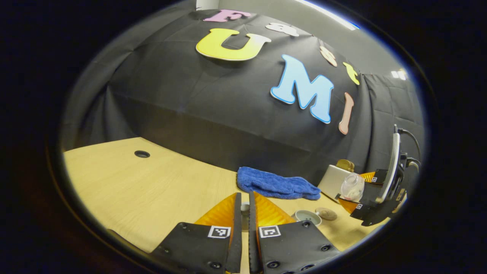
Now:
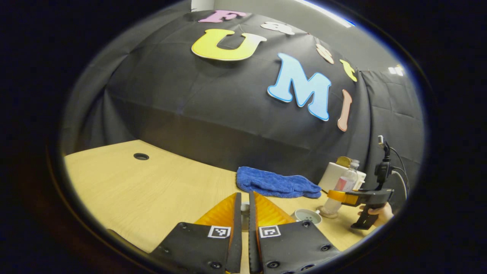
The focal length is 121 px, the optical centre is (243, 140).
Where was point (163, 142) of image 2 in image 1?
[164, 140]
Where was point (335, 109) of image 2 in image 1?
[336, 112]
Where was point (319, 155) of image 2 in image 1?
[320, 158]
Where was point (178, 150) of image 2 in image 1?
[179, 149]
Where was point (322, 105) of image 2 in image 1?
[324, 108]
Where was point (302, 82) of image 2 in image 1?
[305, 84]
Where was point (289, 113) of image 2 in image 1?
[291, 115]
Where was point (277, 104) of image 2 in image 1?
[279, 106]
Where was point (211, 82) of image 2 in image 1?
[215, 81]
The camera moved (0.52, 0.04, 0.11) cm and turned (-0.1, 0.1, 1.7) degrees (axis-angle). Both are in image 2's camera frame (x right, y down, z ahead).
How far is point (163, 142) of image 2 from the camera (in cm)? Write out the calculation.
In image 1: (164, 140)
Lens distortion: too large to triangulate
Estimated depth: about 44.7 cm
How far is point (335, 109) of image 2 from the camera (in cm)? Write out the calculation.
In image 1: (336, 112)
Lens distortion: too large to triangulate
Estimated depth: about 53.9 cm
